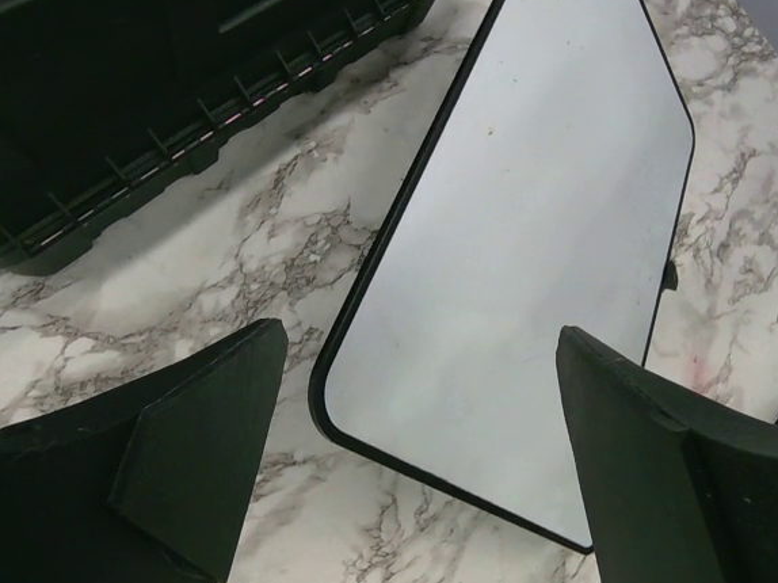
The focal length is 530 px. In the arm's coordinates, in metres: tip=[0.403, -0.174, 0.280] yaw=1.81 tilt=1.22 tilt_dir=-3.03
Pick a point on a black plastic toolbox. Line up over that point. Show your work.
Black plastic toolbox: at (145, 50)
Going straight down, the gripper lands at: (356, 378)
Offset right in the picture ≈ -0.104 m
Offset up in the picture ≈ 0.141 m
Picture right, in the arm's axes = (cos(yaw), sin(yaw)) = (cos(1.81), sin(1.81)) = (-0.237, 0.972)
Picture up, in the arm's axes = (-sin(yaw), cos(yaw)) = (-0.972, -0.237)
Move = offset right × picture right + offset up × picture up = -0.104 × (-0.237, 0.972) + 0.141 × (-0.972, -0.237) = (-0.112, -0.135) m
Goal = tip + move = (0.403, -0.174) + (-0.112, -0.135) = (0.291, -0.309) m
Length of the move = √((-0.112)² + (-0.135)²) = 0.175 m
Already lined up (within 0.02 m)? 0.175 ≥ 0.02, so no
